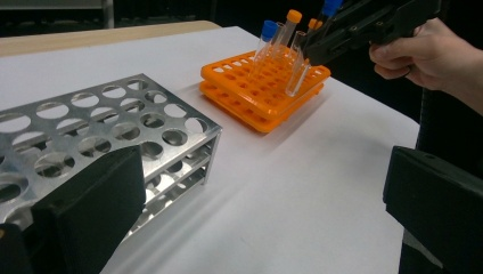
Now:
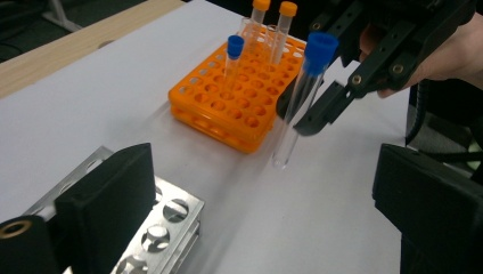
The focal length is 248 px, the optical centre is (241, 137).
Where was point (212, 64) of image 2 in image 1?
[243, 60]
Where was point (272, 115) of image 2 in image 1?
[290, 104]
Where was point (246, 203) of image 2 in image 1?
[253, 171]
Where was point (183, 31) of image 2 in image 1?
[221, 43]
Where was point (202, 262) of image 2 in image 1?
[202, 203]
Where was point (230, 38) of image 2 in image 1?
[267, 21]
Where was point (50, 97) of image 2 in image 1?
[100, 58]
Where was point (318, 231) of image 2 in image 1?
[318, 210]
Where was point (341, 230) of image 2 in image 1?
[341, 216]
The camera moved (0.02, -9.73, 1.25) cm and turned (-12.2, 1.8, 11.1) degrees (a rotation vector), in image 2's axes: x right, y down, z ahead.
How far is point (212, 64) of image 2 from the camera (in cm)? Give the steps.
Match in image 1: (243, 60)
Lens distortion: small
Without the rotation = (243, 60) rotated by (12.2, -1.8, -11.1) degrees = (213, -1)
Shift in y = -1 - 64 = -65 px
Pixels from centre = -1 - 137 = -138 px
Depth = (focal length * move down - pixels from centre * move ahead) / shift = (248 * (-9.73) - (-138) * 1.25) / (-65) = (-2413.04 - (-172.5)) / (-65) = -2240.54 / (-65) = 34.5 cm
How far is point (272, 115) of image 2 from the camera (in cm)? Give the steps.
Match in image 1: (290, 104)
Lens distortion: small
Without the rotation = (290, 104) rotated by (12.2, -1.8, -11.1) degrees = (272, 40)
Shift in y = 40 - 115 = -75 px
Pixels from centre = 40 - 137 = -97 px
Depth = (focal length * move down - pixels from centre * move ahead) / shift = (248 * (-9.73) - (-97) * 1.25) / (-75) = (-2413.04 - (-121.25)) / (-75) = -2291.79 / (-75) = 30.6 cm
